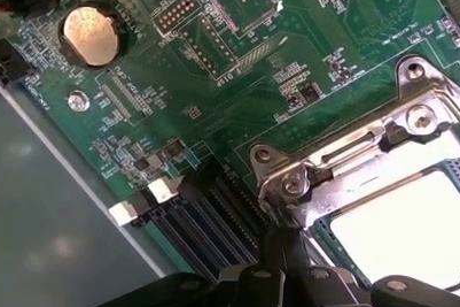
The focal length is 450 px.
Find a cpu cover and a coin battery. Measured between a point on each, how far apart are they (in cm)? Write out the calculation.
Cpu cover: pixel (369, 160), depth ~ 14.0 cm
Coin battery: pixel (91, 36), depth ~ 14.7 cm
Gap across the image ~ 9.7 cm
Depth gap = 14.7 - 14.0 = 0.7 cm
Straight-line distance = sqrt(gap across the image**2 + depth gap**2) = sqrt(9.7**2 + 0.7**2) = 9.7 cm
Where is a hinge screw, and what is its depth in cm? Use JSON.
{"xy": [290, 184], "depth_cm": 15.1}
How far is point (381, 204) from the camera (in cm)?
14.3
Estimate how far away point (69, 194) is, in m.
0.17
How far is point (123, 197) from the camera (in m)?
0.18
